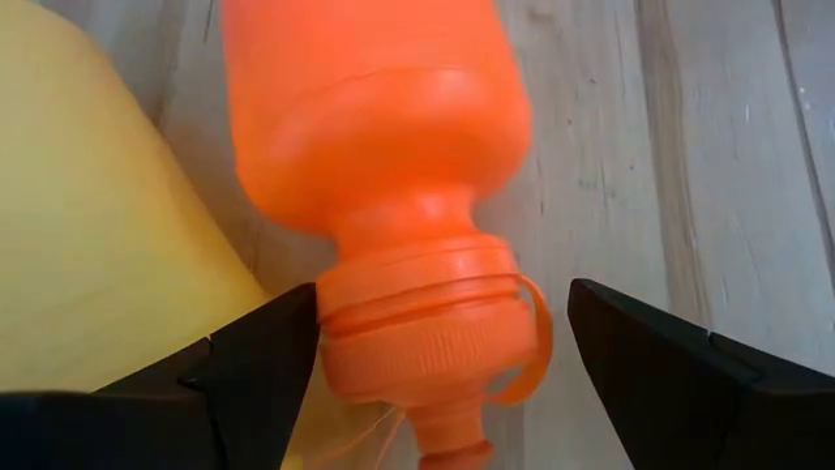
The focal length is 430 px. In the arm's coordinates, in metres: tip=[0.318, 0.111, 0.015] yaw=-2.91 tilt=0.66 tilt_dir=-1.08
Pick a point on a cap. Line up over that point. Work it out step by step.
Cap: pixel (424, 325)
Where the gripper would land: (457, 307)
Error right in the image ≈ -0.004 m
Error up in the image ≈ -0.006 m
Image right, in the arm's axes = (cos(yaw), sin(yaw)) = (cos(-2.91), sin(-2.91)) = (-0.973, -0.230)
Image up, in the arm's axes = (-sin(yaw), cos(yaw)) = (0.230, -0.973)
Move = error right × image right + error up × image up = -0.004 × (-0.973, -0.230) + (-0.006) × (0.230, -0.973) = (0.003, 0.007) m
New position = tip + move = (0.318, 0.111) + (0.003, 0.007) = (0.321, 0.118) m
Length of the move = √(0.003² + 0.007²) = 0.008 m
Lined up already (within 0.02 m)? 0.008 < 0.02, so yes
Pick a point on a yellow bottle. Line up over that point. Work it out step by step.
Yellow bottle: pixel (106, 235)
Where the gripper would land: (457, 307)
Error right in the image ≈ -0.076 m
Error up in the image ≈ 0.014 m
Image right, in the arm's axes = (cos(yaw), sin(yaw)) = (cos(-2.91), sin(-2.91)) = (-0.973, -0.230)
Image up, in the arm's axes = (-sin(yaw), cos(yaw)) = (0.230, -0.973)
Move = error right × image right + error up × image up = -0.076 × (-0.973, -0.230) + 0.014 × (0.230, -0.973) = (0.077, 0.004) m
New position = tip + move = (0.318, 0.111) + (0.077, 0.004) = (0.395, 0.115) m
Length of the move = √(0.077² + 0.004²) = 0.077 m
Lined up already (within 0.02 m)? 0.077 ≥ 0.02, so no
